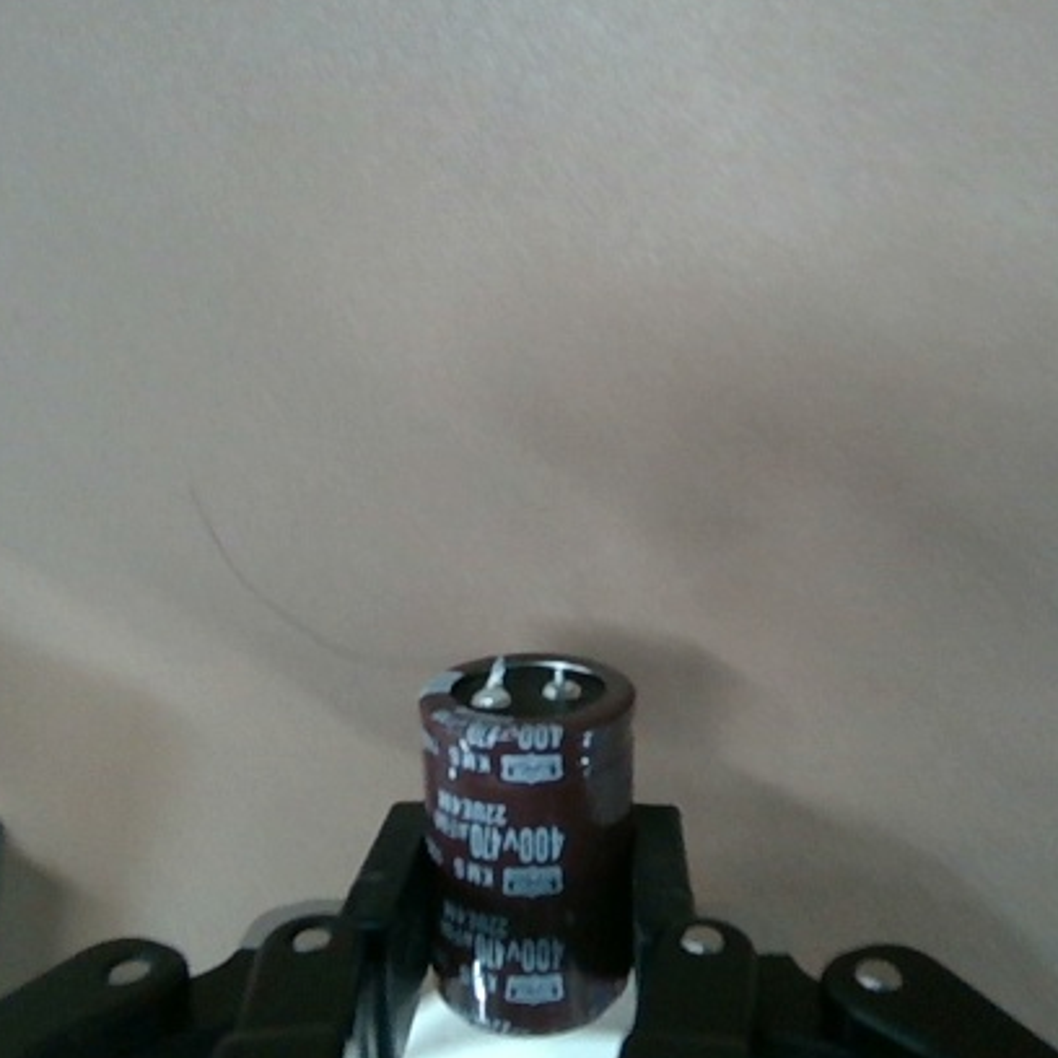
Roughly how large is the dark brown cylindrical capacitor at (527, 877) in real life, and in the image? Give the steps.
True size ≈ 5.3 cm
Edges: (527, 654), (527, 1033)
Size in the image = 1033 − 654 = 379 px
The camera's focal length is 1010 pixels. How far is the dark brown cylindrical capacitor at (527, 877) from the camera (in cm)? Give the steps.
Depth = focal length × true size ÷ size in the image = 1010 × 5.3 ÷ 379 = 14.1 cm
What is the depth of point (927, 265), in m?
0.150
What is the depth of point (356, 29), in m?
0.161
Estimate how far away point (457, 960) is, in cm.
13.9
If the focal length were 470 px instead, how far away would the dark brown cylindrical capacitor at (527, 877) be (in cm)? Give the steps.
Depth = focal length × true size ÷ size in the image = 470 × 5.3 ÷ 379 = 6.6 cm
